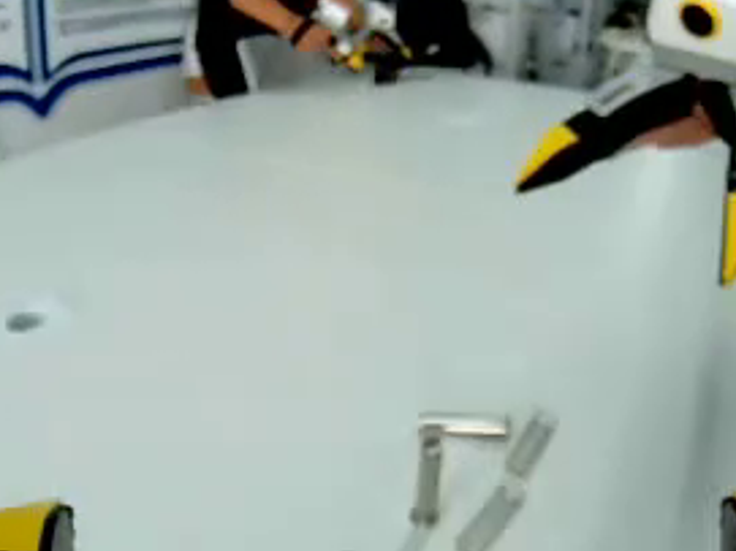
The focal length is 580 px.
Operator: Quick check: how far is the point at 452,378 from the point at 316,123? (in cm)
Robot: 82.5 centimeters
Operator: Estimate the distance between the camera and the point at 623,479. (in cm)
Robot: 31.7 centimeters
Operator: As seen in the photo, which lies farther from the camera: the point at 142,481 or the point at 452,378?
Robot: the point at 452,378
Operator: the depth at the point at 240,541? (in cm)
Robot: 28.1 centimeters
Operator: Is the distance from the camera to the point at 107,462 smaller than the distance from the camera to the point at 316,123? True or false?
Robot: true
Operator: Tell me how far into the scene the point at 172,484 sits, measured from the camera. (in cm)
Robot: 31.2 centimeters
